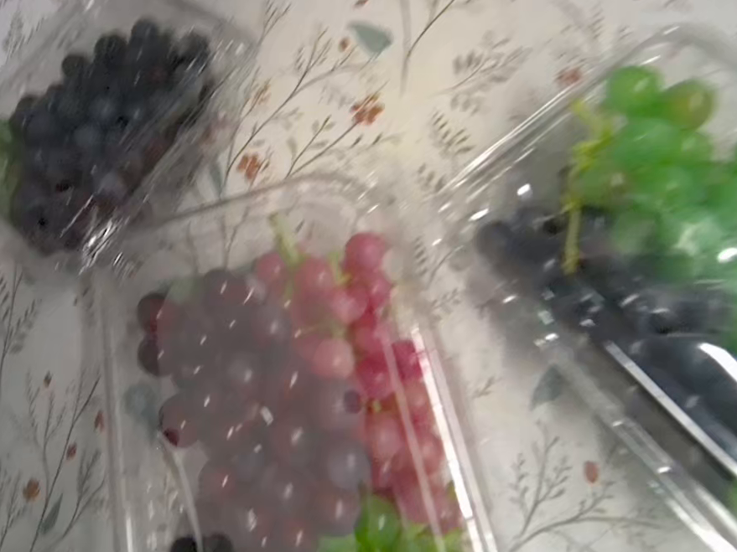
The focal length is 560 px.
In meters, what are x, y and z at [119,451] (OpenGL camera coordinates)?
(-0.137, -0.092, -0.294)

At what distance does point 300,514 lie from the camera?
0.23m

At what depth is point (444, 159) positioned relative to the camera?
1.092 feet

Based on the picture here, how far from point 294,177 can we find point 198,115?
70mm

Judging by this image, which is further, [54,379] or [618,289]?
[54,379]

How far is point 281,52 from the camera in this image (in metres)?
0.36

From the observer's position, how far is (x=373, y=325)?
10.56 inches

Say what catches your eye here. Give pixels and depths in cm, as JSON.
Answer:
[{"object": "blueberry box", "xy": [106, 144], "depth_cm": 28.1}]

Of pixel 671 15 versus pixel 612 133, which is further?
pixel 671 15

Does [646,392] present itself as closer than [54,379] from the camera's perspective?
Yes

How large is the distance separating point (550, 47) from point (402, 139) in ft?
0.30

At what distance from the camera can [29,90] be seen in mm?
301

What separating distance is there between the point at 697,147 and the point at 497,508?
0.524 ft

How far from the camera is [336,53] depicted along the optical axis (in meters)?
0.36

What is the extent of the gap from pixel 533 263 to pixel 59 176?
23.1cm

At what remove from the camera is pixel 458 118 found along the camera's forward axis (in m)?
0.34

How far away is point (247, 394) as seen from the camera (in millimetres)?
239

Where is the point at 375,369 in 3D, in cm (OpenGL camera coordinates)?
(0.0, -3.7, -25.5)
